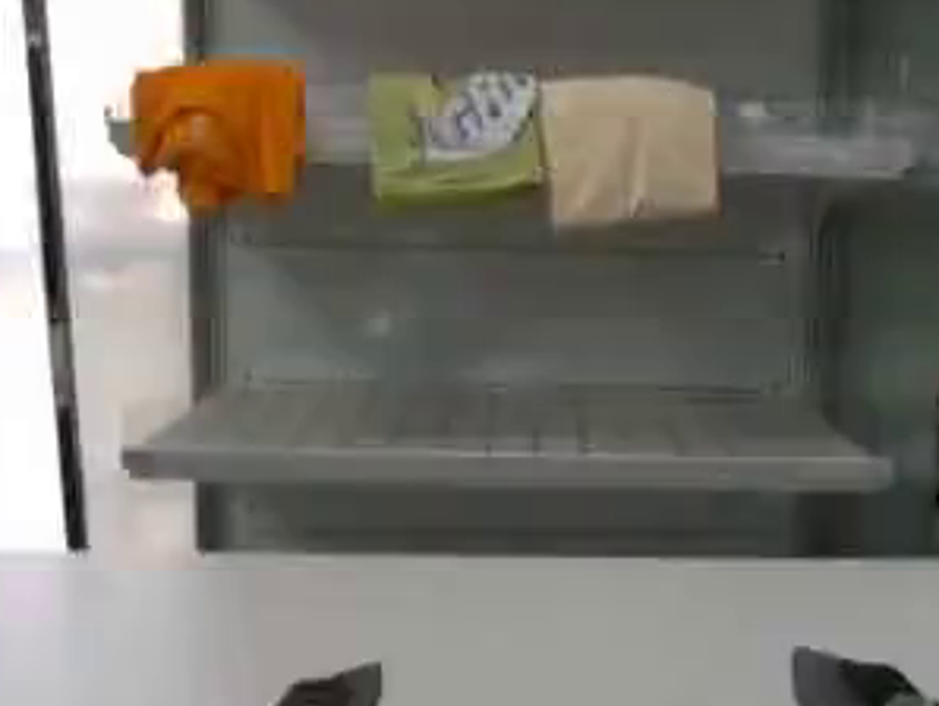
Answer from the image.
Measured across, the fabric @ (218, 111) comes to 18.4 cm.
